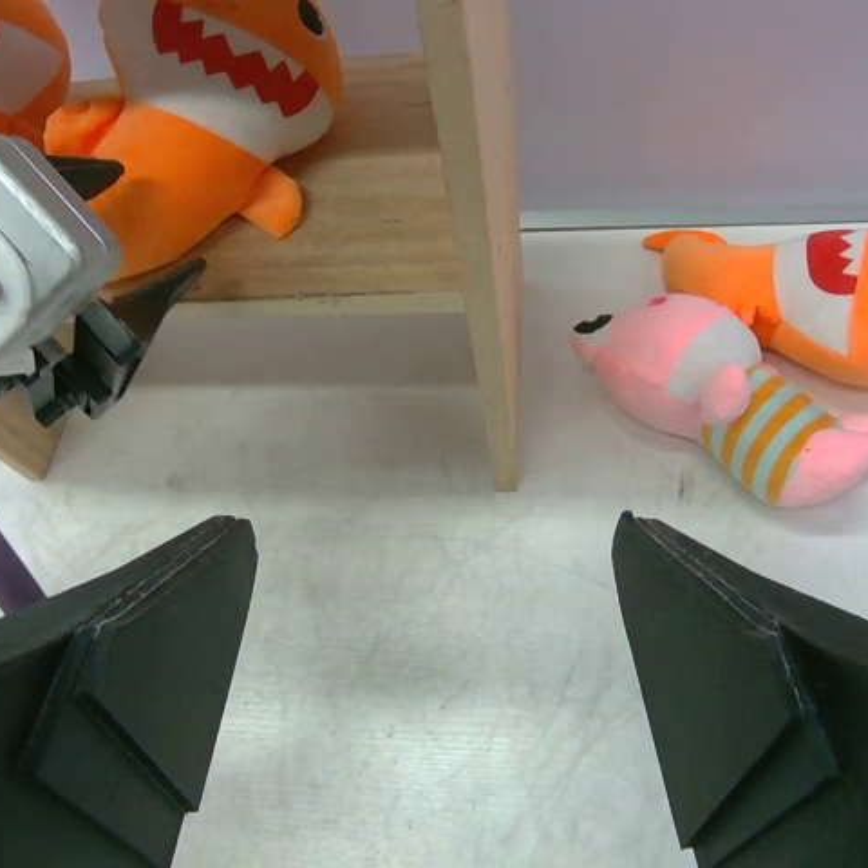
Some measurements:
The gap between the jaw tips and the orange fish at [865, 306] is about 0.42 m.
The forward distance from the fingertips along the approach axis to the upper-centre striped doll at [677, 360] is 0.24 m.
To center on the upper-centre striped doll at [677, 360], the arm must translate right.
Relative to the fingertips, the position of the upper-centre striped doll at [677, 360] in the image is higher.
